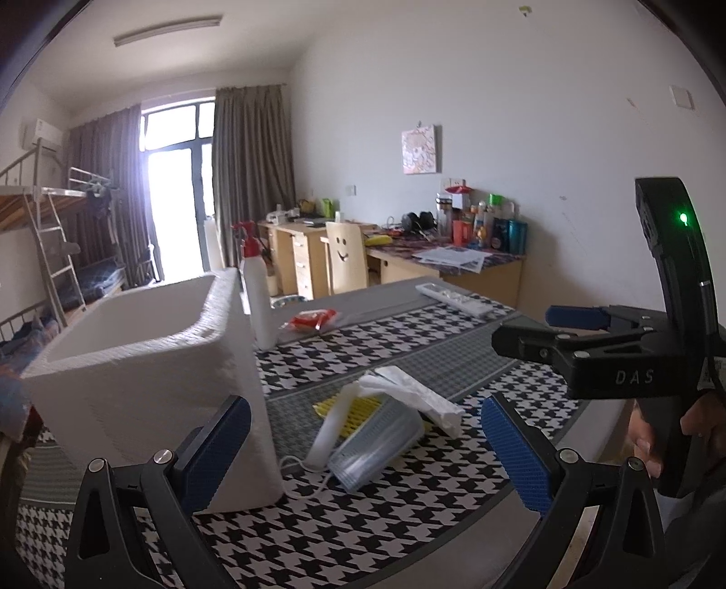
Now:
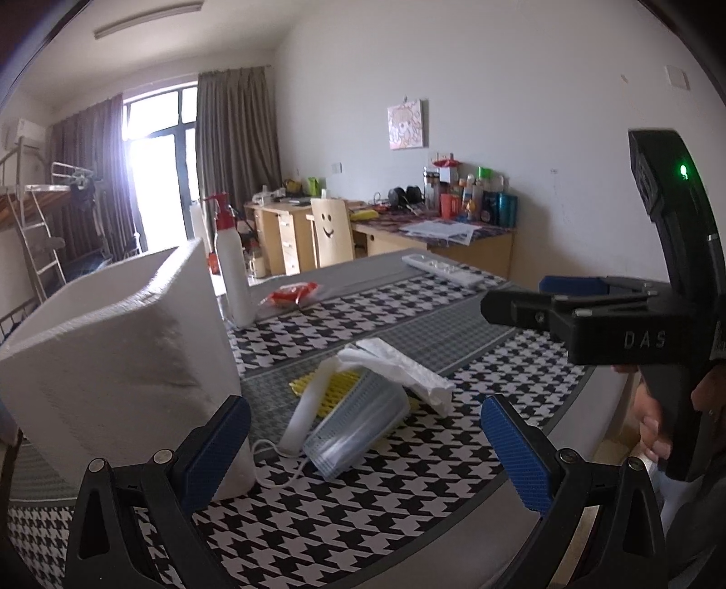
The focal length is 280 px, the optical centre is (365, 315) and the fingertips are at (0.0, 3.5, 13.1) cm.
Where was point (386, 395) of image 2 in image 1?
[403, 419]
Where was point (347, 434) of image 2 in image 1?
[368, 453]
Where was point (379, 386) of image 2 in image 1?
[398, 411]
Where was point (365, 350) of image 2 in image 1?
[384, 377]
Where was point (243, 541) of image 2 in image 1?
[271, 545]
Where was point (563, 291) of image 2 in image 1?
[567, 321]
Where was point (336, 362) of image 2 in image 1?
[357, 388]
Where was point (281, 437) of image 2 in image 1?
[307, 454]
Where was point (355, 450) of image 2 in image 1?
[375, 466]
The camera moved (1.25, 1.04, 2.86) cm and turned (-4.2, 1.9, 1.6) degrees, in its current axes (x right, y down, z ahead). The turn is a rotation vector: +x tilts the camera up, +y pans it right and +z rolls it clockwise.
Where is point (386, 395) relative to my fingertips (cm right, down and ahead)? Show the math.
Same point in image 1: (403, 419)
Lens distortion: too large to triangulate
Depth ≈ 21.1 cm
Right of the camera ≈ 1.7 cm
Down from the camera ≈ 6.2 cm
From the fingertips = (right, down, depth) - fingertips = (1.7, 6.2, 21.1) - (0.0, 3.5, 13.1) = (1.7, 2.7, 8.0) cm
Between the fingers? no
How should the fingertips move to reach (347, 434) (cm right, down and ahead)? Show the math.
Same point in image 1: (368, 453)
Lens distortion: too large to triangulate
Depth ≈ 20.1 cm
Right of the camera ≈ -1.4 cm
Down from the camera ≈ 9.1 cm
From the fingertips = (right, down, depth) - fingertips = (-1.4, 9.1, 20.1) - (0.0, 3.5, 13.1) = (-1.4, 5.6, 7.0) cm
Between the fingers? no
